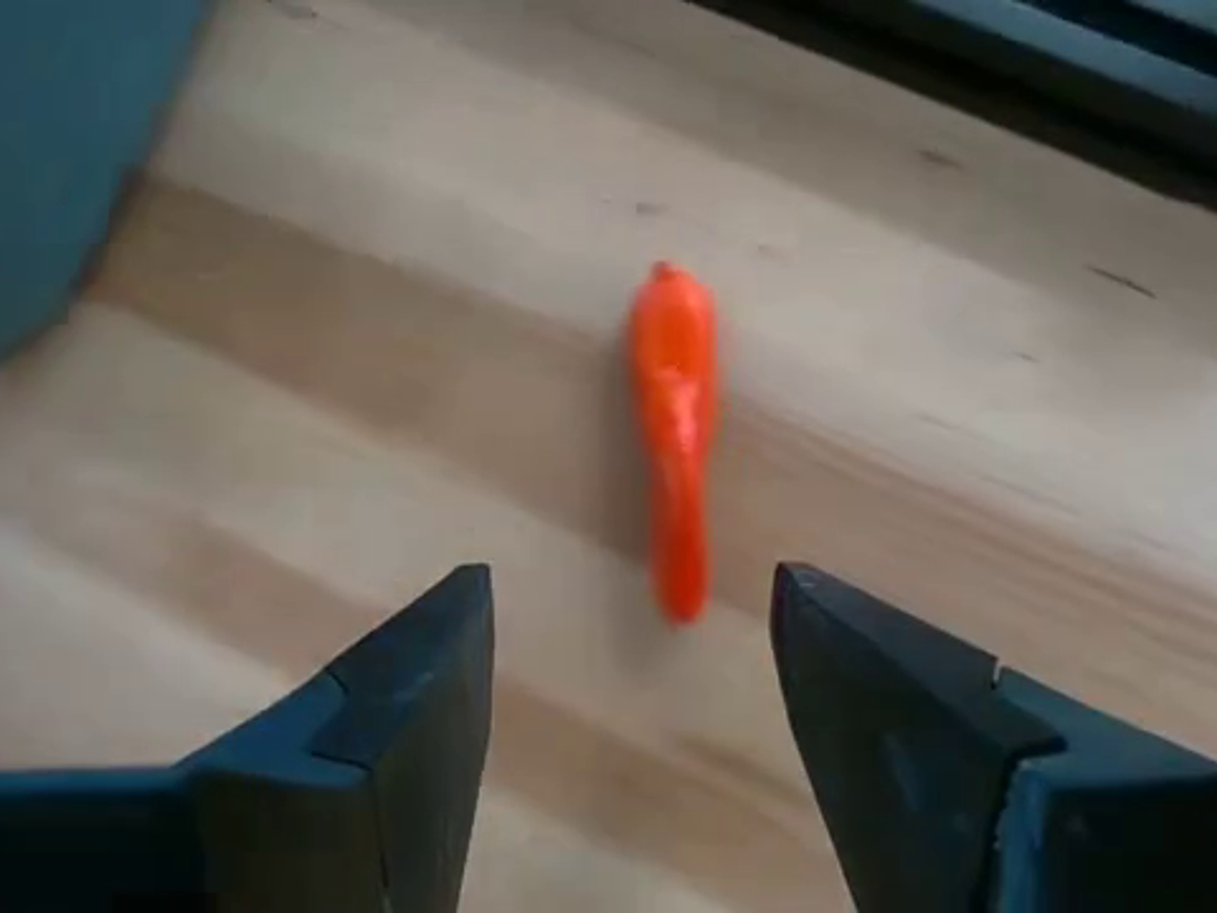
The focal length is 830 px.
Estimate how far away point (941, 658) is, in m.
0.08
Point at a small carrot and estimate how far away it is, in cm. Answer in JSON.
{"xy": [670, 328], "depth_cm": 13.8}
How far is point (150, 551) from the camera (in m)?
0.15
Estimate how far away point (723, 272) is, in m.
0.15
